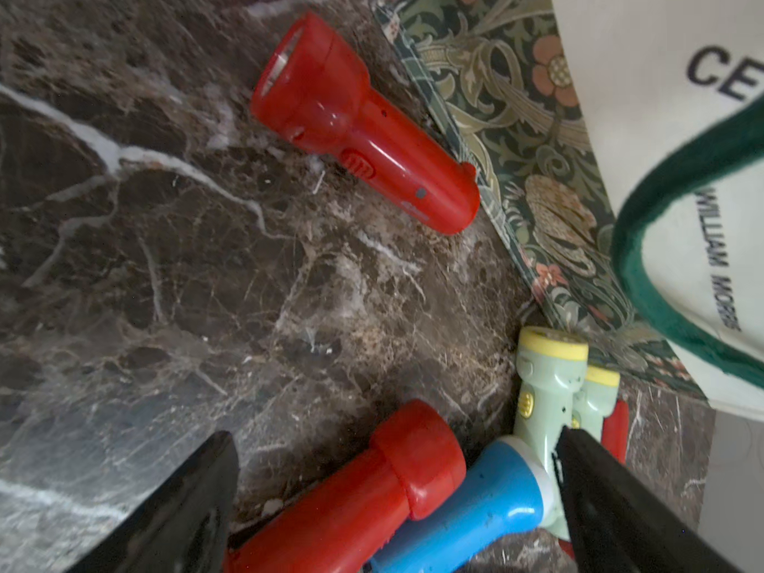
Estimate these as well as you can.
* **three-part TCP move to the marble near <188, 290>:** Left: 0.08 meters, up: 0.00 meters, forward: 0.07 meters
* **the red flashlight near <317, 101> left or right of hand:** Left
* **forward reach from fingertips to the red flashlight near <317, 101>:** 0.08 meters
